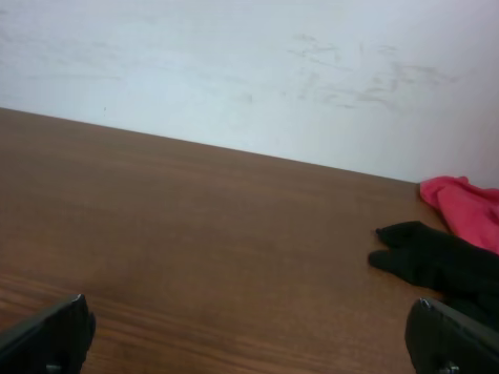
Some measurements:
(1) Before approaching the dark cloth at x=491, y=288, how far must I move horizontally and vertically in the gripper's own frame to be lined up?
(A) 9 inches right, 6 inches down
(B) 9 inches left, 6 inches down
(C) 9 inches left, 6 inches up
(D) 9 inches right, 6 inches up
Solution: (A)
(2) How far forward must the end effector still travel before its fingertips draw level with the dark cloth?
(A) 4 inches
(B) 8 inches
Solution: (B)
